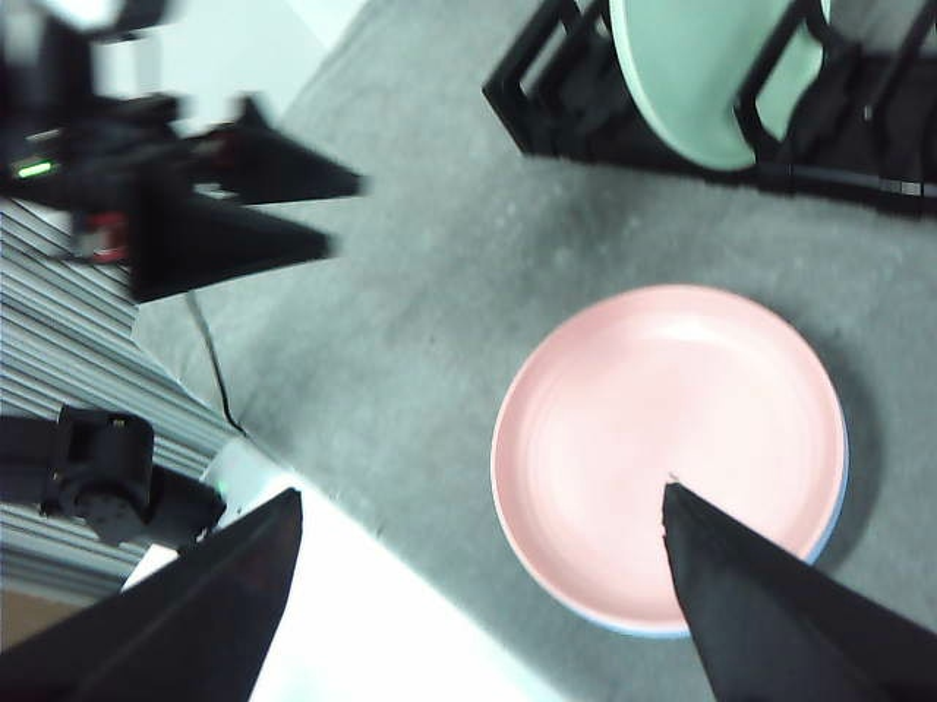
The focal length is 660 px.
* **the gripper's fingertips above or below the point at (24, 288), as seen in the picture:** below
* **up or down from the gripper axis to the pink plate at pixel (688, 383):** down
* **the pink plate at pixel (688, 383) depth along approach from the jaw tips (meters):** 0.270
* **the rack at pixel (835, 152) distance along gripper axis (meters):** 0.339
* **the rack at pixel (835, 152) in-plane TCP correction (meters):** right 0.228 / up 0.036
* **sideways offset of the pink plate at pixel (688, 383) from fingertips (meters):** right 0.129
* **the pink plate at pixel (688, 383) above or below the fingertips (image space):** above
